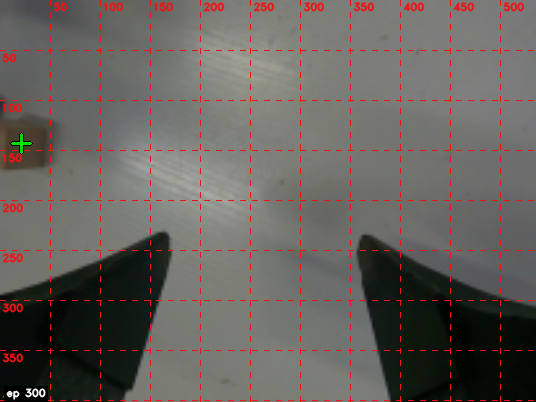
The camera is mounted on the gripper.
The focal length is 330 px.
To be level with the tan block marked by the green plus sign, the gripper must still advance 3.7 in.
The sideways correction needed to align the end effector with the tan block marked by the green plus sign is 6.9 in to the left.
